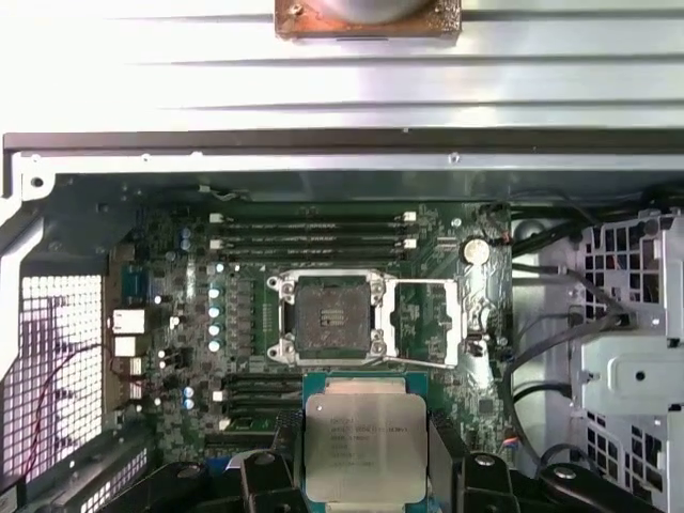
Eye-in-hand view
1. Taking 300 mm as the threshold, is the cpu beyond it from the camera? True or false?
false
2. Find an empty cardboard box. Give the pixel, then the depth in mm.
There isn't an empty cardboard box in this view.
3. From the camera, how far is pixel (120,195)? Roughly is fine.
Depth: 269 mm.
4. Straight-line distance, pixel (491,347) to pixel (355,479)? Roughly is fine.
220 mm or so.
